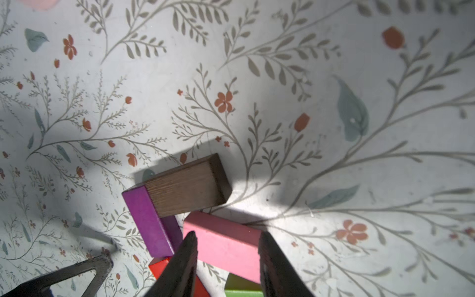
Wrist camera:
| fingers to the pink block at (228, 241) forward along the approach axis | 8 millimetres |
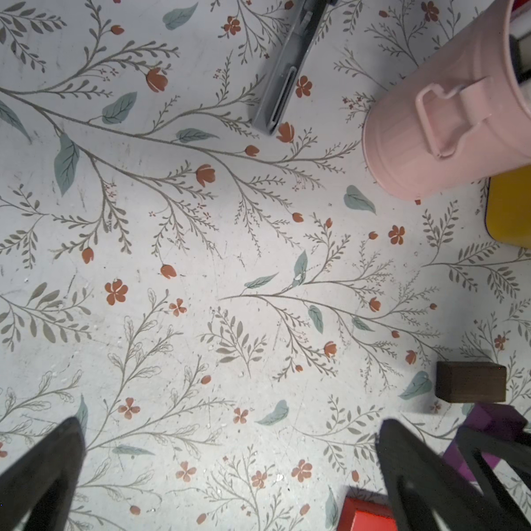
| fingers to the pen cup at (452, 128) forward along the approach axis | 130 millimetres |
